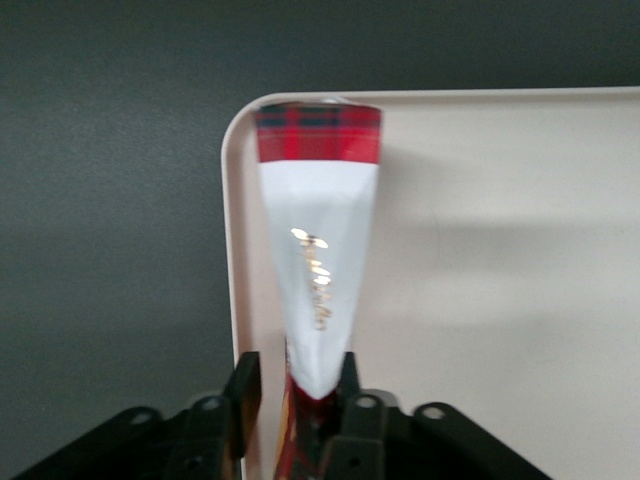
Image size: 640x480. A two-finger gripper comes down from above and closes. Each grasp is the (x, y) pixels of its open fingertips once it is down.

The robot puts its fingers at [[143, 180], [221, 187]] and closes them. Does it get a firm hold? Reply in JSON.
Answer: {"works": false, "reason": "finger_hits_object"}

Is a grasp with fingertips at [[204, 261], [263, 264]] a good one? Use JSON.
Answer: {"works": true}

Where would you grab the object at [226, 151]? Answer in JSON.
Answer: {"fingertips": [[209, 228], [254, 232]]}

